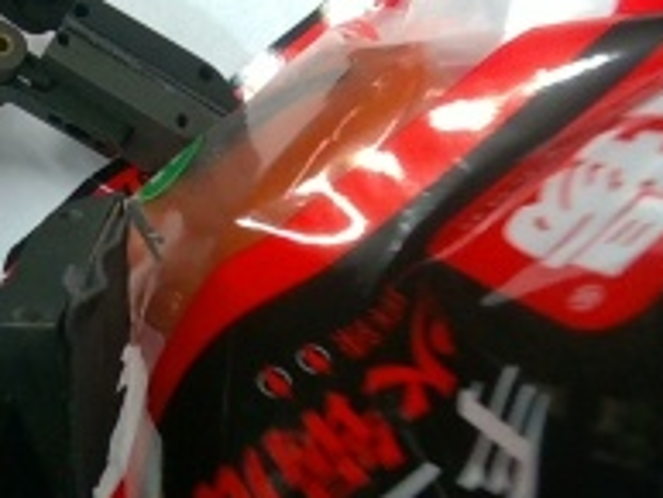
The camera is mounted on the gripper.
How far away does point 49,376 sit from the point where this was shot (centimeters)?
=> 6.9 cm
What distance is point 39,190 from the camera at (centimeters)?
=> 17.3 cm
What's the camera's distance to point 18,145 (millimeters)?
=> 179 mm
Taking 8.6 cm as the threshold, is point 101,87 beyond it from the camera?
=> Yep
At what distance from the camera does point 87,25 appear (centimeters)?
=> 14.0 cm
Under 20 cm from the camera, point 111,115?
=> Yep
